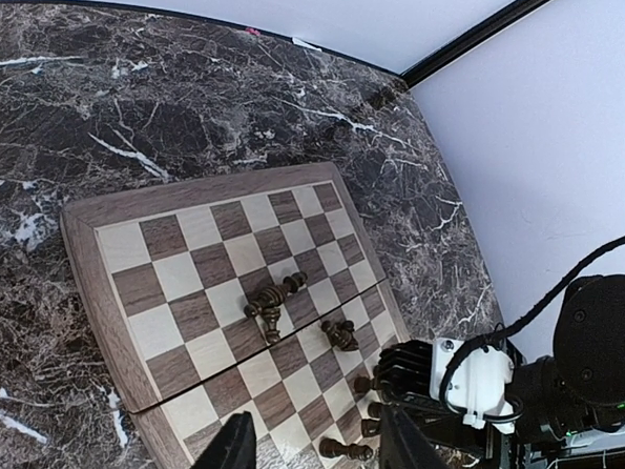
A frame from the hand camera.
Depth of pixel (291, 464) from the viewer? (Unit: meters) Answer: 0.241
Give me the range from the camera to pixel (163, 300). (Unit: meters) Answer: 0.227
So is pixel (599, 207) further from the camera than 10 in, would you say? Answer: Yes
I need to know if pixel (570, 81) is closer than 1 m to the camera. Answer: Yes
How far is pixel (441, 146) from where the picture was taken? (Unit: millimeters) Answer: 770
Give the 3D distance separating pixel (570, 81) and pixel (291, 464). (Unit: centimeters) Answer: 77.9
